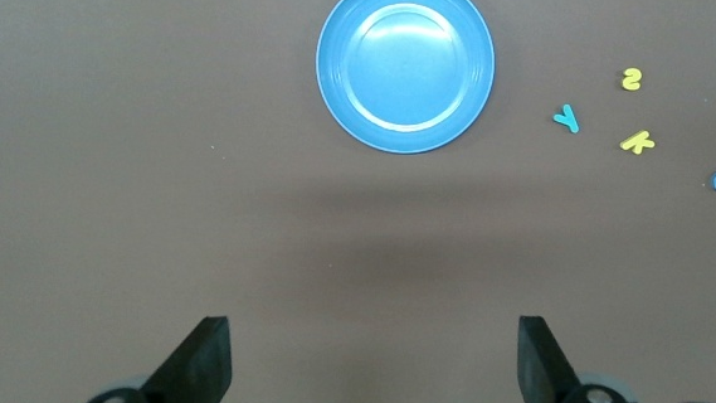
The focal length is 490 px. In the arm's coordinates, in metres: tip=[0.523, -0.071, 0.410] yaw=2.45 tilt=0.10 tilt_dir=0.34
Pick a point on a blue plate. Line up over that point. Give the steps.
Blue plate: pixel (405, 62)
Where the gripper would land: (415, 137)
Offset right in the image ≈ -0.009 m
Offset up in the image ≈ 0.085 m
Image right, in the arm's axes = (cos(yaw), sin(yaw)) = (cos(2.45), sin(2.45)) = (-0.770, 0.638)
Image up, in the arm's axes = (-sin(yaw), cos(yaw)) = (-0.638, -0.770)
Move = offset right × image right + offset up × image up = -0.009 × (-0.770, 0.638) + 0.085 × (-0.638, -0.770) = (-0.047, -0.071) m
New position = tip + move = (0.523, -0.071) + (-0.047, -0.071) = (0.476, -0.142) m
Distance to move = √((-0.047)² + (-0.071)²) = 0.085 m
Lined up already (within 0.02 m)? 0.085 ≥ 0.02, so no
